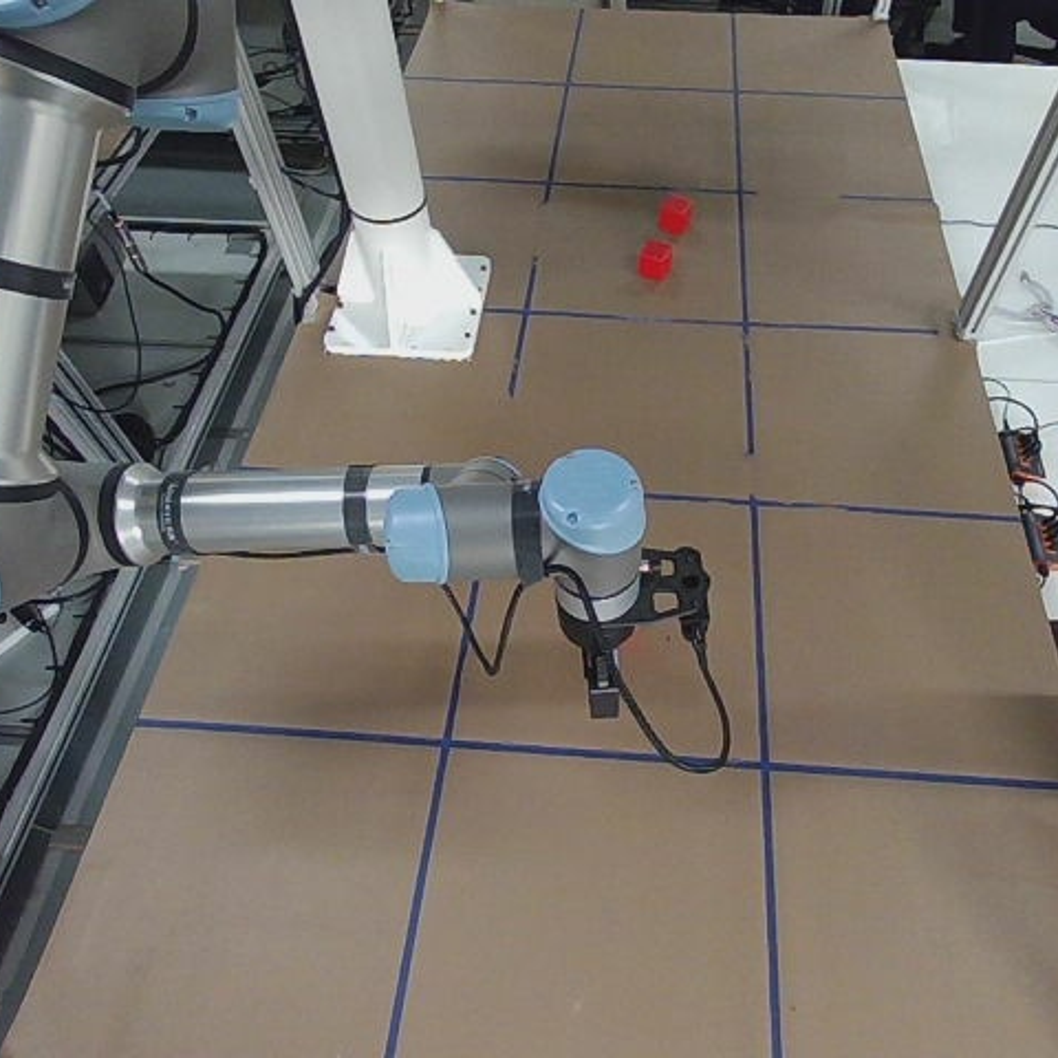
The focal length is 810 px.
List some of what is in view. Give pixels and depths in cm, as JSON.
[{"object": "reacher grabber stick", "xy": [1048, 309], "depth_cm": 164.8}, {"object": "orange connector modules", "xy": [1043, 525], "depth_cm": 129.2}]
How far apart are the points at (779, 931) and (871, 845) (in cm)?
14.9
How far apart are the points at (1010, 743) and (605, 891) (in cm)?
53.8
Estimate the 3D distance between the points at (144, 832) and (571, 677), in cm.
53.9
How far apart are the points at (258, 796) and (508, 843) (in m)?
0.310
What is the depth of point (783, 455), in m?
1.298
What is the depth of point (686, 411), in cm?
134.9
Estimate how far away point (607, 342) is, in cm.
144.2
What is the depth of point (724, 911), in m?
0.913
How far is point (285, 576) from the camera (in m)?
1.164
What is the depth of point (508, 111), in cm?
186.8
